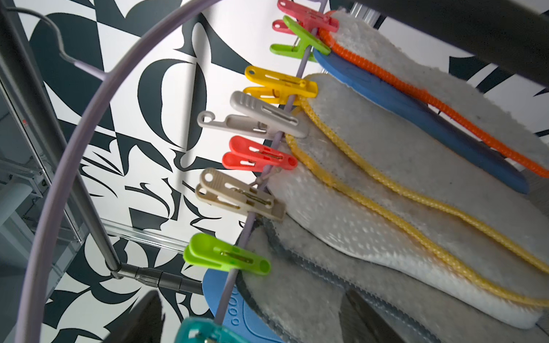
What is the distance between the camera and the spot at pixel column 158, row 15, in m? ~0.360 meters
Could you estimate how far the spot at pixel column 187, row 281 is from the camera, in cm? ~51.1 centimeters
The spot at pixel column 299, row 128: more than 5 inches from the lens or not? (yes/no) Yes
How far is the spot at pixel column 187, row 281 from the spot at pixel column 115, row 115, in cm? ~36.9 centimeters
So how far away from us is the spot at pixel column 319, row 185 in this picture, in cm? ~14.6 centimeters
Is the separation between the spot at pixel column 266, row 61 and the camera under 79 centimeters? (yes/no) Yes
